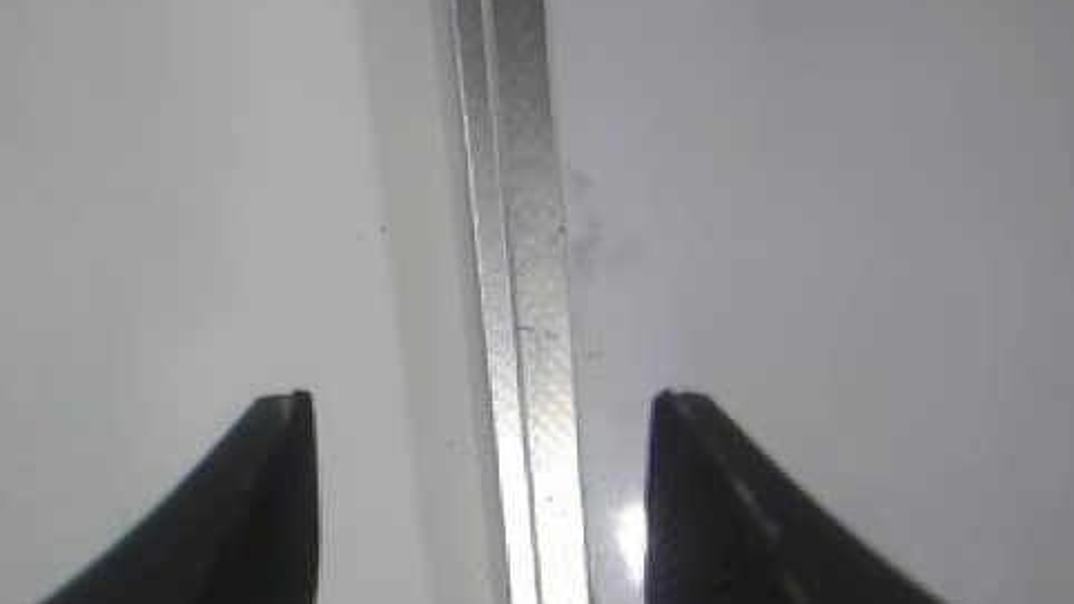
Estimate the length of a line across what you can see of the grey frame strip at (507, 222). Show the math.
Physical size ≈ 1.6 cm
Endpoints: (473, 225), (562, 219)
Size in pixels = √((562 − 473)² + (225 − 219)²) = 89 px
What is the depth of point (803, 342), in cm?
20.8
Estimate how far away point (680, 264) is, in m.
0.20
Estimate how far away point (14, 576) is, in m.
0.21
